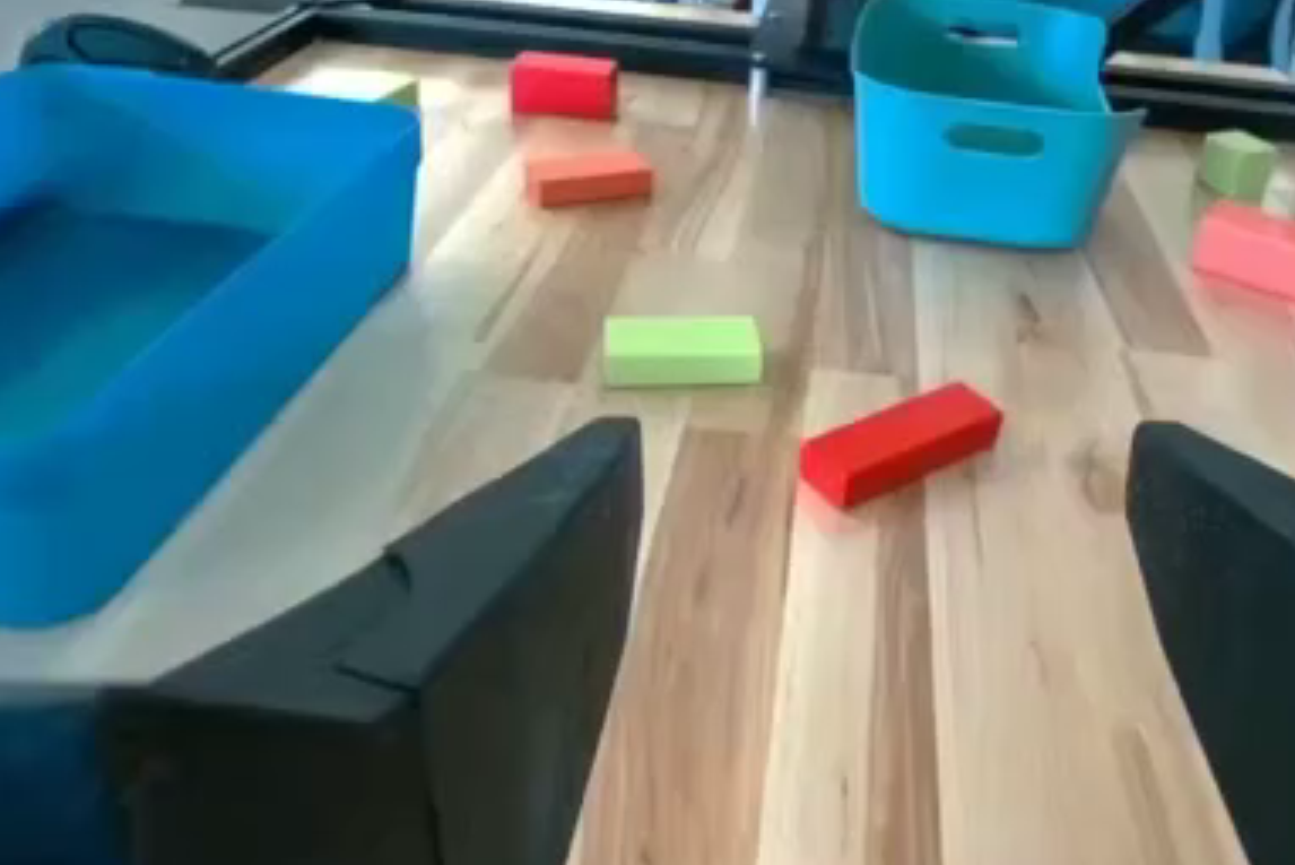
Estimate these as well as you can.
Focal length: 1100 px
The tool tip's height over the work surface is seven inches.
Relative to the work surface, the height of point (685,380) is zero inches.
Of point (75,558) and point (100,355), point (100,355) is lower.
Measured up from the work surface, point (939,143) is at two inches.
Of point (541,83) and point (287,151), point (541,83) is lower.
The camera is nine inches above the work surface.
